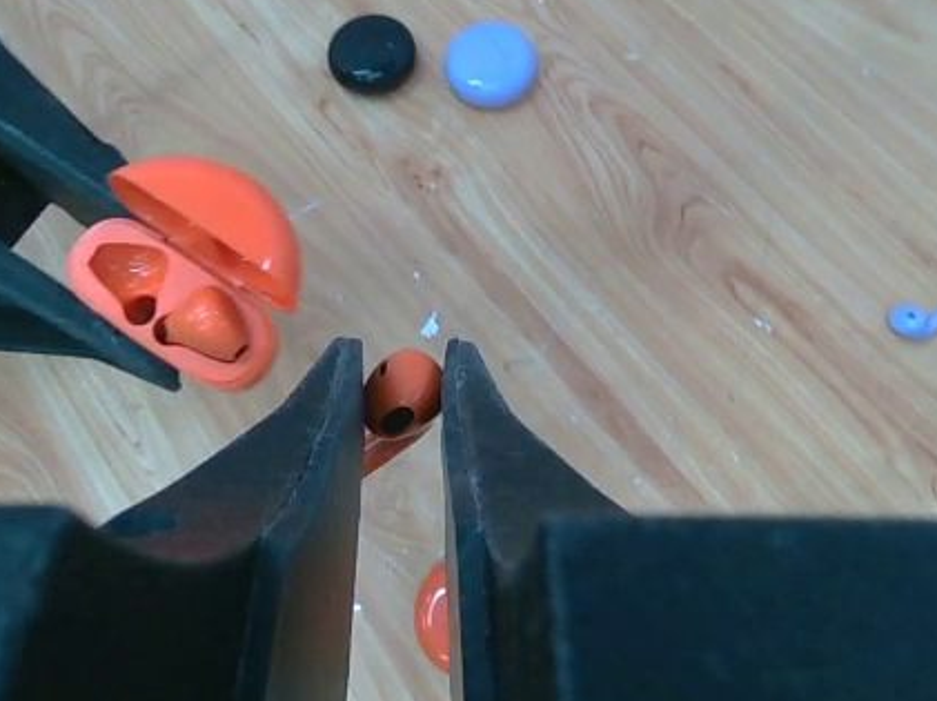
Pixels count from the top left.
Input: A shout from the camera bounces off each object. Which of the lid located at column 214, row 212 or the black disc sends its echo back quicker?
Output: the lid
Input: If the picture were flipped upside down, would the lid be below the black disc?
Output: no
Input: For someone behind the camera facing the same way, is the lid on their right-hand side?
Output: no
